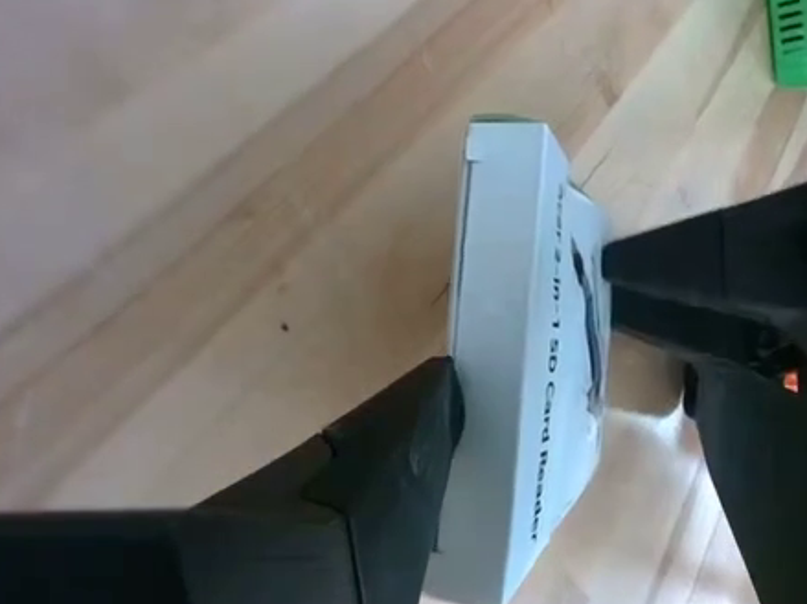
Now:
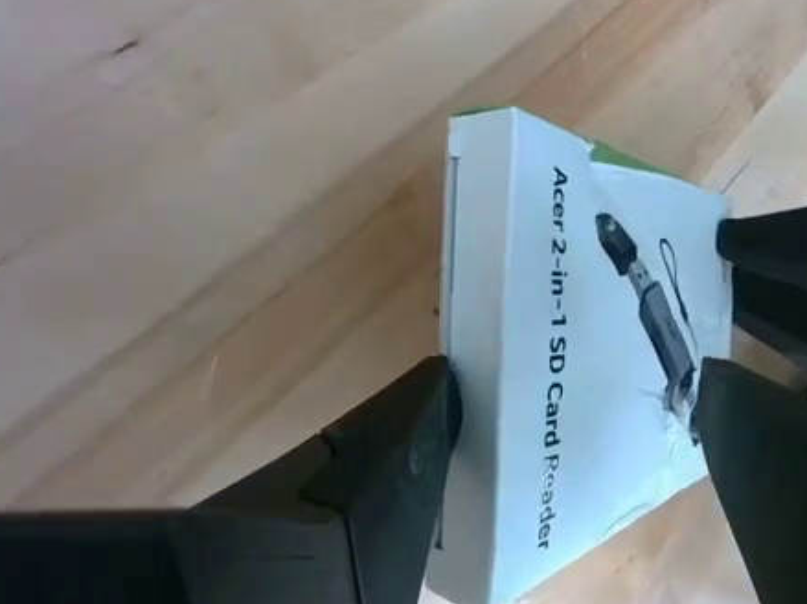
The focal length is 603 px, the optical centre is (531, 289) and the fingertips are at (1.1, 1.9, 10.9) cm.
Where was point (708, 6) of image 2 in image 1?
[553, 8]
